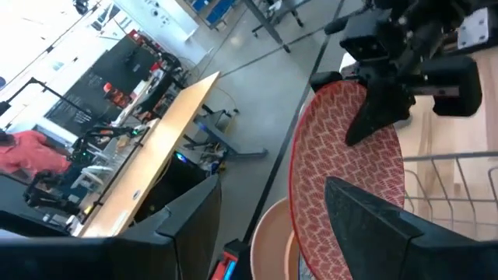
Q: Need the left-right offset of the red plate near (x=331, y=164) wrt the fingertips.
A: 2.9 in to the right
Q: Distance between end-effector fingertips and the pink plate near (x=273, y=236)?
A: approximately 12.8 in
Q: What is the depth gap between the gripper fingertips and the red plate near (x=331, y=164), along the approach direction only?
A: approximately 5.7 in
